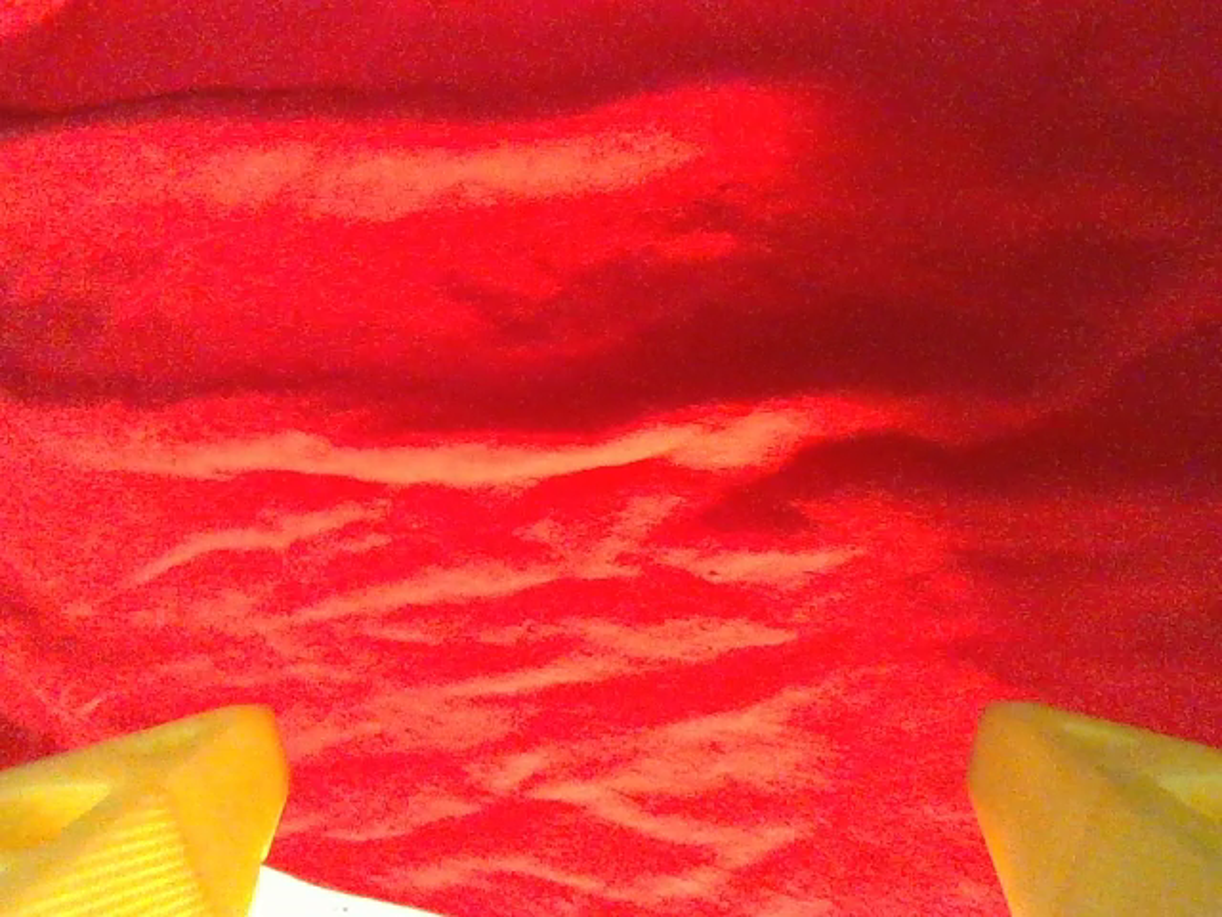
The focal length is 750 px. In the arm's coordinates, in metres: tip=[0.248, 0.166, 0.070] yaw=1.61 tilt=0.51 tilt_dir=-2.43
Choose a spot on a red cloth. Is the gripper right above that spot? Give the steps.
Red cloth: at (621, 409)
Spot straight below the gripper: (722, 620)
Offset right in the image ≈ -0.020 m
Offset up in the image ≈ 0.042 m
Image right, in the arm's axes = (cos(yaw), sin(yaw)) = (cos(1.61), sin(1.61)) = (-0.039, 0.999)
Image up, in the arm's axes = (-sin(yaw), cos(yaw)) = (-0.999, -0.039)
Move = offset right × image right + offset up × image up = -0.020 × (-0.039, 0.999) + 0.042 × (-0.999, -0.039) = (-0.041, -0.022) m
Goal = tip + move = (0.248, 0.166) + (-0.041, -0.022) = (0.207, 0.144) m
Length of the move = √((-0.041)² + (-0.022)²) = 0.047 m
Lined up (within 0.02 m)? 0.047 ≥ 0.02, so no
